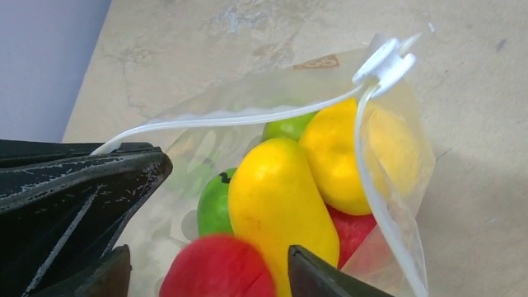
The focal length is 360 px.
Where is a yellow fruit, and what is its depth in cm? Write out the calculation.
Location: (278, 214)
Endpoints: (246, 240), (325, 208)
Apparent size = sqrt((325 - 246)**2 + (240 - 208)**2) = 85 px
Actual size ~ 5.2 cm
Distance from the camera = focal length * actual size / apparent size = 360 * 5.2 / 85 = 22.0 cm
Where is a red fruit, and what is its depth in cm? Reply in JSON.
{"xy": [354, 225], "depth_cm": 23.5}
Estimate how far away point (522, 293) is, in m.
0.254
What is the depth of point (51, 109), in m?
0.532
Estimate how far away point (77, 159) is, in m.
0.121
